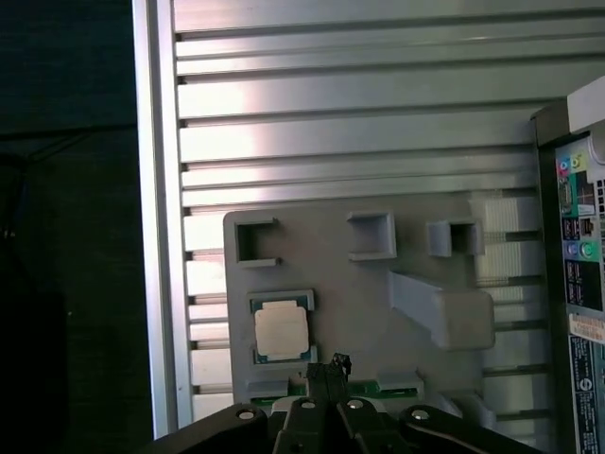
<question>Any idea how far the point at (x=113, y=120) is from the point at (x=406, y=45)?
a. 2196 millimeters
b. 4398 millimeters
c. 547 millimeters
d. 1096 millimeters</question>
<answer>d</answer>
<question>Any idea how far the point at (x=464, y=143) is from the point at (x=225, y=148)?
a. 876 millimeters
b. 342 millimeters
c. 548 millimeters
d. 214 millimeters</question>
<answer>d</answer>
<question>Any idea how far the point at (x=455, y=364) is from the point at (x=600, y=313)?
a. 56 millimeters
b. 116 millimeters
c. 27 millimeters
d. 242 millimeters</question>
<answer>b</answer>
